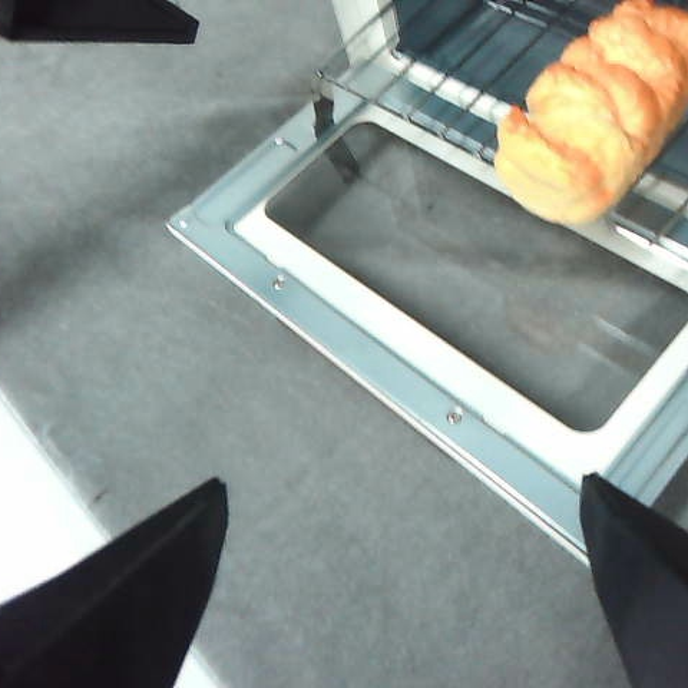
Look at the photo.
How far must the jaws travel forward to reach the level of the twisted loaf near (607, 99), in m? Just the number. 0.16
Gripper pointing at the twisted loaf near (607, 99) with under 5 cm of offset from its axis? Nope.
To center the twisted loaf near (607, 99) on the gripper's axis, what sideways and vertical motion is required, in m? right 0.08 / up 0.07
